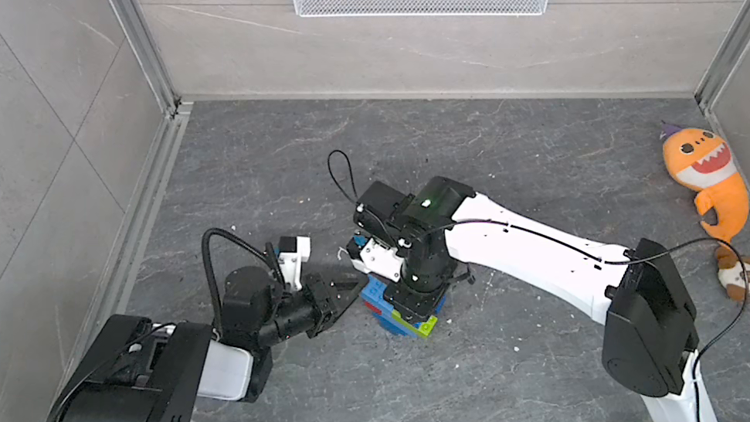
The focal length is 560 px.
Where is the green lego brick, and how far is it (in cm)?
(424, 328), 83.3 cm
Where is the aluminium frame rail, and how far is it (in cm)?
(123, 259), 102.7 cm
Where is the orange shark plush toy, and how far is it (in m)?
(701, 160), 1.019 m
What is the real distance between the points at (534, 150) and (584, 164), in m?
0.101
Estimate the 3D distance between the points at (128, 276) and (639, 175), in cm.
96.6
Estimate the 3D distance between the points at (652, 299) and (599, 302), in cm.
7.9
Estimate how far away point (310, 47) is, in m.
1.175
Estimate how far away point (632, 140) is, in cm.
116.2
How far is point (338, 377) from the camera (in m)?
0.857
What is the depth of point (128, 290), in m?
0.963
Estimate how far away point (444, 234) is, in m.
0.597
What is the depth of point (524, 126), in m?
1.186
